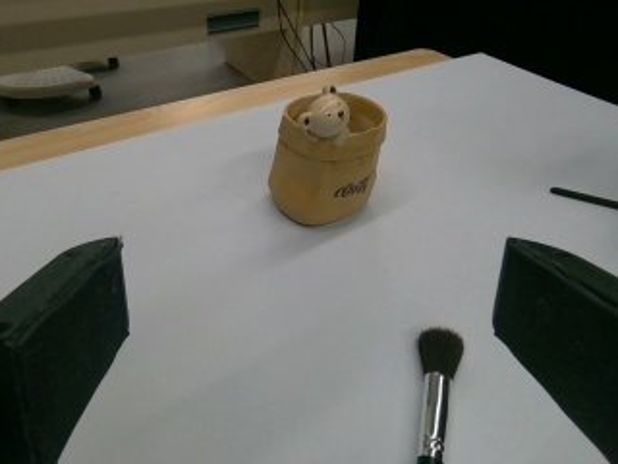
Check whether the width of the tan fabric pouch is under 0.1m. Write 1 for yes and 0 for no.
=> 1
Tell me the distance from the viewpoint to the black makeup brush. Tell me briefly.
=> Roughly 0.22m.
